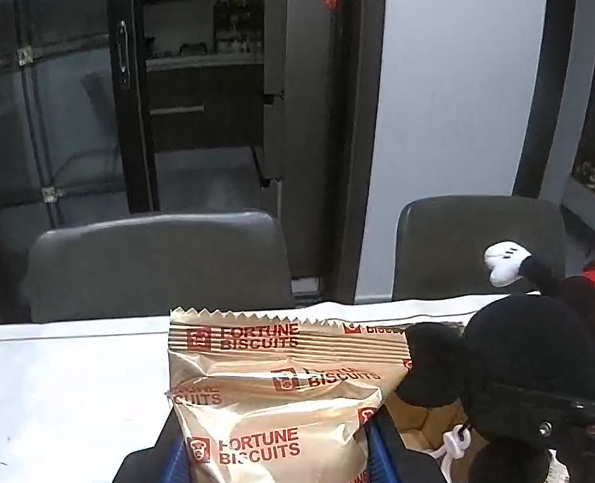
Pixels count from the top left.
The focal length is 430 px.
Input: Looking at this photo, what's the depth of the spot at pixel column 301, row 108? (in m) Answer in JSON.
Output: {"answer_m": 1.5}
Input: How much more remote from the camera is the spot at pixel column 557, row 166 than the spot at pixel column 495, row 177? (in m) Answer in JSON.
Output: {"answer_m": 1.1}
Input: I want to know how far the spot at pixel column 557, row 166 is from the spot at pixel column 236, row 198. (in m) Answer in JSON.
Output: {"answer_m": 2.2}
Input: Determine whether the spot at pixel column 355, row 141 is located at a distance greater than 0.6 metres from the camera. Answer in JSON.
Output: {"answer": true}
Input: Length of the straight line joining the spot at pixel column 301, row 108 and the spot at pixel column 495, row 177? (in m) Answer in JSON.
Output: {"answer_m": 0.7}
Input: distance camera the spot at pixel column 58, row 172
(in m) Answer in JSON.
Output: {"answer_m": 1.3}
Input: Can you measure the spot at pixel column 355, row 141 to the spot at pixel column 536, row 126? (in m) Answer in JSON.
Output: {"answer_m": 2.2}
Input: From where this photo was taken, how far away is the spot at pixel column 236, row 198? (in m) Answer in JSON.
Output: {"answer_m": 2.6}
